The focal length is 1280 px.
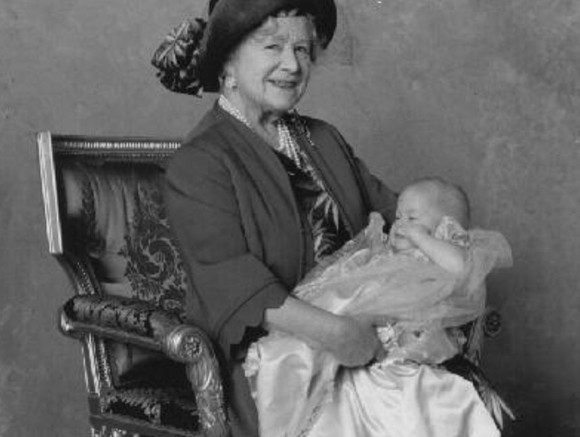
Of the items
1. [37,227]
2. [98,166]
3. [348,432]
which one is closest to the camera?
[348,432]

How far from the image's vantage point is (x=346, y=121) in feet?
14.6

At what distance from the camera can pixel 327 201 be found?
3169 mm

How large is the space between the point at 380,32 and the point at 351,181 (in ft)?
4.40

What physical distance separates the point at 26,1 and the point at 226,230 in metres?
1.62

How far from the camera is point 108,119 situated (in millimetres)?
4228

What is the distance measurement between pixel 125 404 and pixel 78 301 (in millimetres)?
280

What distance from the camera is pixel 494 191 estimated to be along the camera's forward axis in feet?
14.9

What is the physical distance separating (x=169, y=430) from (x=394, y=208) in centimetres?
82

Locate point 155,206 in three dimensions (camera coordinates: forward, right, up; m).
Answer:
(3.44, -0.36, 0.03)

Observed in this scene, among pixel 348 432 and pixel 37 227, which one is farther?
pixel 37 227

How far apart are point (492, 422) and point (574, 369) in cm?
195

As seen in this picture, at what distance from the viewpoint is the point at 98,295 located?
318 cm

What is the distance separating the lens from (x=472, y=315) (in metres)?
2.87

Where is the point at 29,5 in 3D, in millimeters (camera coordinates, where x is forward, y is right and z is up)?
(4148, -845, 688)

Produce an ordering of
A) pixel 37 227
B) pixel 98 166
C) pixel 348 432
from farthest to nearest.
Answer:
pixel 37 227
pixel 98 166
pixel 348 432

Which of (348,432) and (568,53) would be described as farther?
(568,53)

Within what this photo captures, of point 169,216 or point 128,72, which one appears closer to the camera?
point 169,216

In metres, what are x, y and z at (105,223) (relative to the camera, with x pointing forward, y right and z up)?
(3.35, -0.48, -0.01)

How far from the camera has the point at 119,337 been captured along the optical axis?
3.06 m

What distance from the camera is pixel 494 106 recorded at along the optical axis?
452 centimetres

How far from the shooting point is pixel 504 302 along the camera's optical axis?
15.0ft

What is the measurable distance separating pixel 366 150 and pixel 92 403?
1.61m
